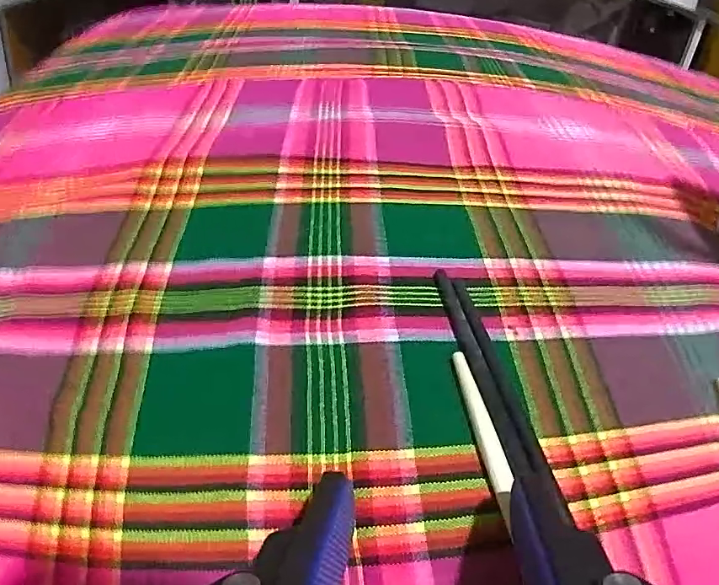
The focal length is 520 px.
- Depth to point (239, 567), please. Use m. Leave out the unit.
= 0.109
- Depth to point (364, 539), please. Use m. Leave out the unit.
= 0.116
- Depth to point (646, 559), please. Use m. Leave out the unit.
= 0.110
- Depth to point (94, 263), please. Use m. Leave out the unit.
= 0.180
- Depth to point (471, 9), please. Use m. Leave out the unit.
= 1.332
